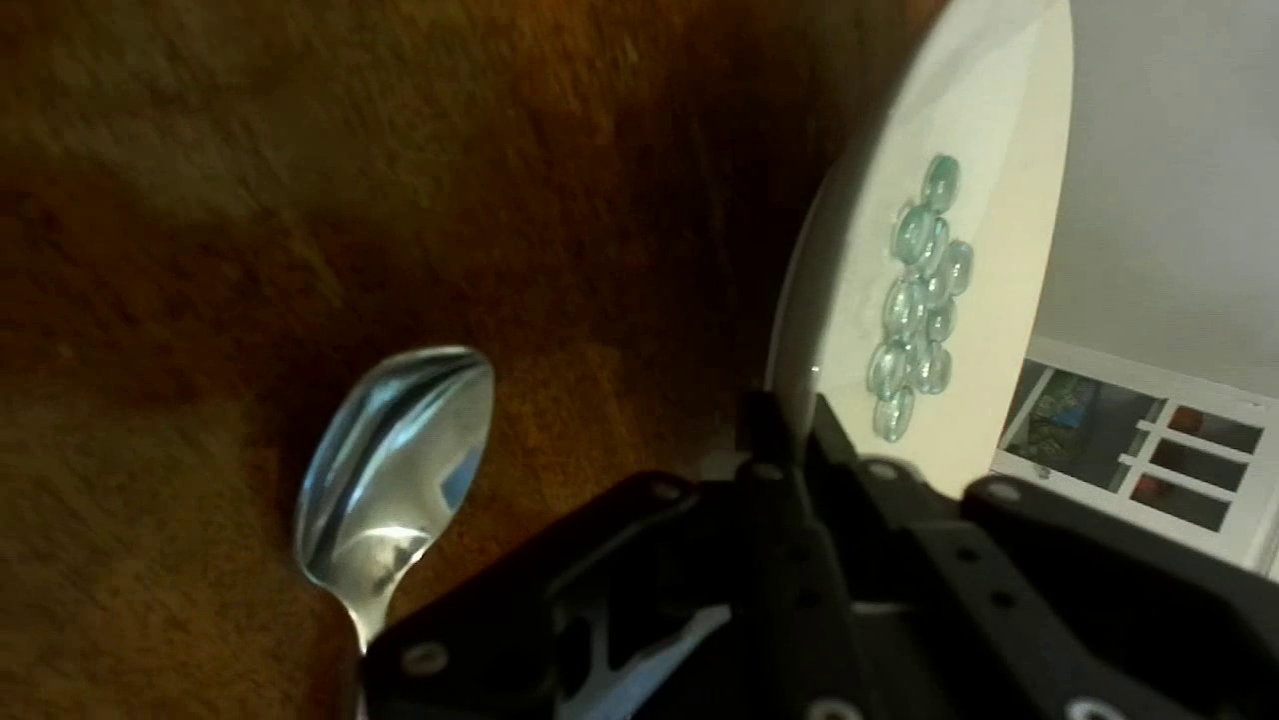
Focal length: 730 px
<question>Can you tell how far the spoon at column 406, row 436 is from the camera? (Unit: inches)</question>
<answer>5.5 in</answer>
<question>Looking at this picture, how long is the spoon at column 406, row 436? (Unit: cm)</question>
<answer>5.7 cm</answer>
